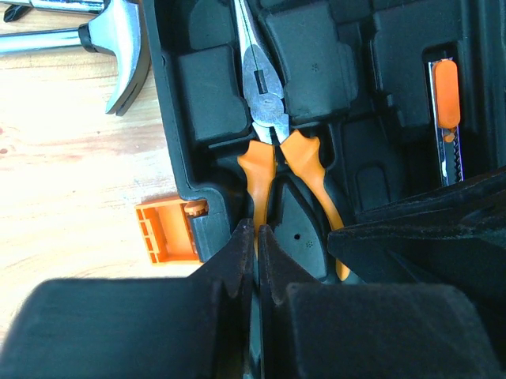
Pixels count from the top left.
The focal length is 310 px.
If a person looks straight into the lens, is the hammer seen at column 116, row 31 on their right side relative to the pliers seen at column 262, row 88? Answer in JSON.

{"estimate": "yes"}

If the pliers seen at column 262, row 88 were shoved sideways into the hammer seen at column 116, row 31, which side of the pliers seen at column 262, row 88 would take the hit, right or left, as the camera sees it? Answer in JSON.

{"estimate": "left"}

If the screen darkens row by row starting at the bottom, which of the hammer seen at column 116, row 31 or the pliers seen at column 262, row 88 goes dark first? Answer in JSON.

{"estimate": "the pliers"}

